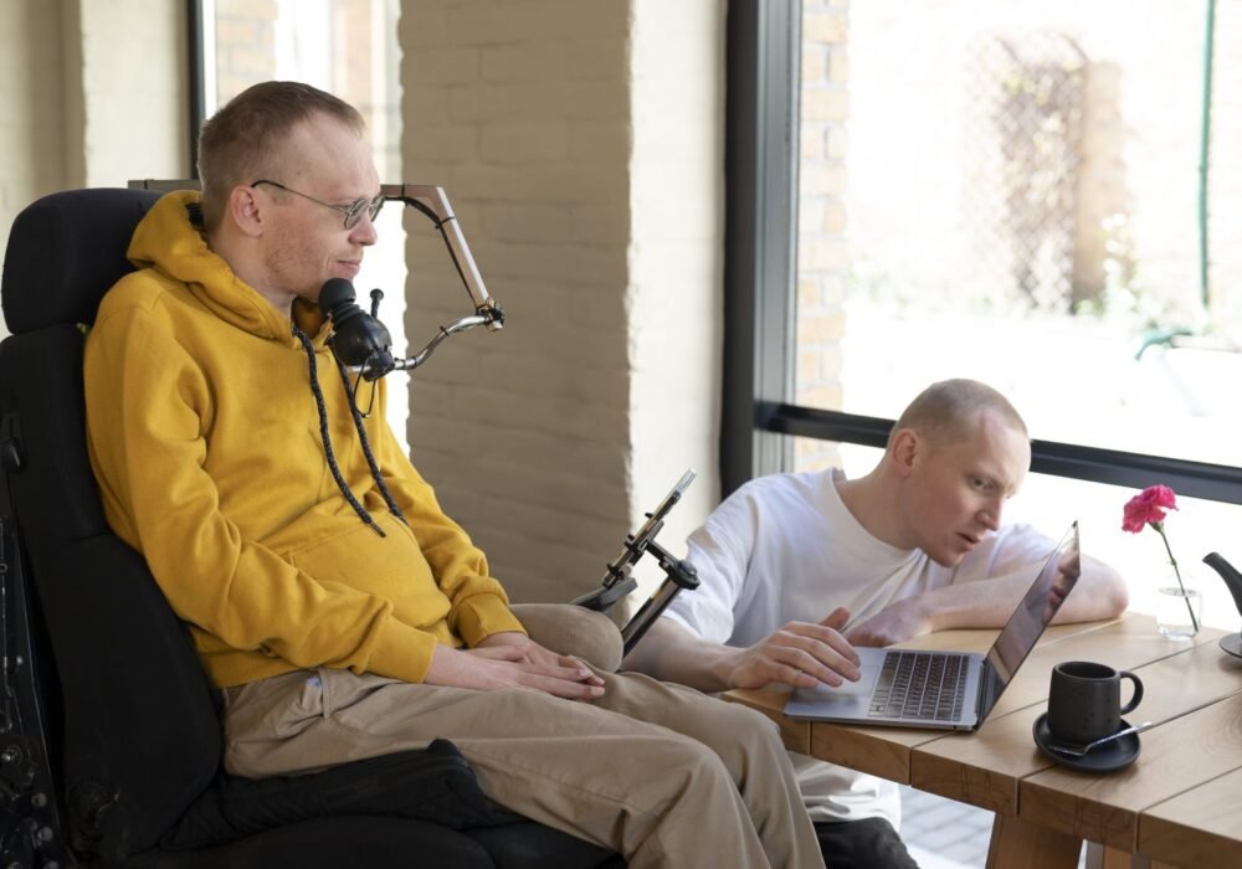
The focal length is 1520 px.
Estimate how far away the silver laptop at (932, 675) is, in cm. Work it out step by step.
Edge pixels: (784, 713), (1079, 543)
Actual size ≈ 40.9 cm
Size in the image = √((1079 - 784)² + (713 - 543)²) = 340 px
Distance = focal length × actual size / size in the image = 1520 × 40.9 / 340 = 182.8 cm
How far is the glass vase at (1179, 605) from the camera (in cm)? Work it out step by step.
Edge pixels: (1174, 571), (1174, 639)
Actual size ≈ 9.7 cm
Size in the image = 639 - 571 = 68 px
Distance = focal length × actual size / size in the image = 1520 × 9.7 / 68 = 216.8 cm
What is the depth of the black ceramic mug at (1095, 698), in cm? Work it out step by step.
Edge pixels: (1048, 698), (1143, 698)
Actual size ≈ 10.4 cm
Size in the image = 1143 - 1048 = 95 px
Distance = focal length × actual size / size in the image = 1520 × 10.4 / 95 = 166.4 cm
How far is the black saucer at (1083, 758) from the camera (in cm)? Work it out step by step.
Edge pixels: (1033, 737), (1141, 747)
Actual size ≈ 11.8 cm
Size in the image = √((1141 - 1033)² + (747 - 737)²) = 108 px
Distance = focal length × actual size / size in the image = 1520 × 11.8 / 108 = 166.1 cm
